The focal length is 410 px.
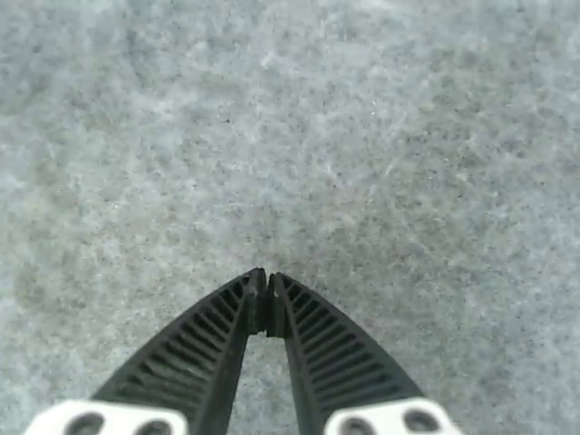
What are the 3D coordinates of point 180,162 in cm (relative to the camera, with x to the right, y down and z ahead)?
(-4.9, -2.4, 17.1)

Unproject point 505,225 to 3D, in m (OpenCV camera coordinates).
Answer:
(0.081, 0.002, 0.161)

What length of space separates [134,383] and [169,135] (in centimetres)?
11.1

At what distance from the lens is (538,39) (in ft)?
0.542

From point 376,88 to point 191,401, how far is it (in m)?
0.136

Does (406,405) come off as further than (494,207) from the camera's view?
No

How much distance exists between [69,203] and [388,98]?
0.138 meters

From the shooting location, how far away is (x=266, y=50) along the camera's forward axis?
6.78 inches

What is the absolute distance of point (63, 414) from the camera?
0.238ft

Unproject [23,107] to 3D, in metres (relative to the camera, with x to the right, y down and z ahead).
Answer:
(-0.114, -0.046, 0.170)

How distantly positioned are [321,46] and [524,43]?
0.082 meters

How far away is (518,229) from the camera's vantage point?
6.31 inches

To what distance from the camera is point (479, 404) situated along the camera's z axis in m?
0.156

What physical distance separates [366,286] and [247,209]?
0.188ft

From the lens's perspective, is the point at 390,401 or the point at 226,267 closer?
the point at 390,401

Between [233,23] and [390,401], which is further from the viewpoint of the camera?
[233,23]

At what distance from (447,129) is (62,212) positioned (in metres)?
0.160

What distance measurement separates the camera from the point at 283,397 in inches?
6.26

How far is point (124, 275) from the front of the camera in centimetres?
16.8

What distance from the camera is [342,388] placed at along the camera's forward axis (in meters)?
0.087

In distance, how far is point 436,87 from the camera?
0.166m
